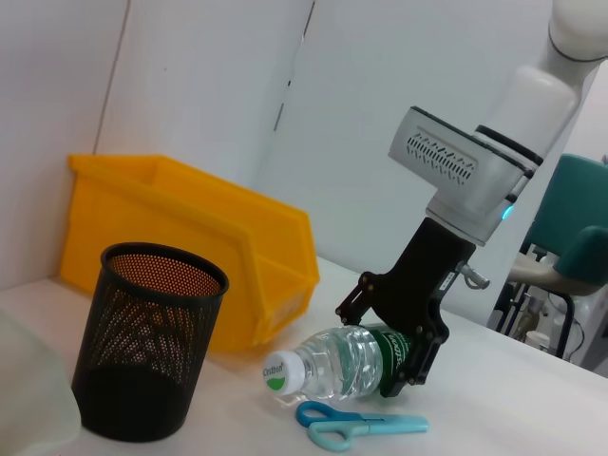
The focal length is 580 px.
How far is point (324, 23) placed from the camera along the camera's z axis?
2.792 ft

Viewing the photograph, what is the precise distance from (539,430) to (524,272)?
0.915 metres

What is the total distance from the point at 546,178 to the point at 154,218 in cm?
56.3

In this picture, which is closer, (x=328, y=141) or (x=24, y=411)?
(x=24, y=411)

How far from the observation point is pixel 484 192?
0.454m

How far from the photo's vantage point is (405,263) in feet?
1.698

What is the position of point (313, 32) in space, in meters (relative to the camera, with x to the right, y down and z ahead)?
(0.024, -0.292, 0.859)

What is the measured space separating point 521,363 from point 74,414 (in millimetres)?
588

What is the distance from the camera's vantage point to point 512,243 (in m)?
0.826

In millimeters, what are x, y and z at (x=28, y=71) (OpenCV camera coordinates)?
(-201, -119, 436)

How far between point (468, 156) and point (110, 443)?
32.6 centimetres

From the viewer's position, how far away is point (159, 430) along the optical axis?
1.218 feet

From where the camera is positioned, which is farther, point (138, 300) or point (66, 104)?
point (66, 104)

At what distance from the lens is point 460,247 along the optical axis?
490 millimetres

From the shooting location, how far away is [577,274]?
4.376 ft

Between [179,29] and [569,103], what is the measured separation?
0.368 m

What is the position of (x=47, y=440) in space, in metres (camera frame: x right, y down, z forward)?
(-0.122, 0.102, 0.285)

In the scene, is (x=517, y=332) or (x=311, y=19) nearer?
(x=311, y=19)

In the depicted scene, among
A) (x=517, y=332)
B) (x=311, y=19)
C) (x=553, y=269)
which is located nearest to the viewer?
(x=311, y=19)

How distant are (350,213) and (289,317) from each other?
37.1 cm

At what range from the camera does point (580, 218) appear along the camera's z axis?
170.5 cm

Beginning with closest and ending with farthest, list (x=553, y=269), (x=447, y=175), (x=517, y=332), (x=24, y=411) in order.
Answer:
(x=24, y=411), (x=447, y=175), (x=553, y=269), (x=517, y=332)

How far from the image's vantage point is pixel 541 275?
1377 millimetres
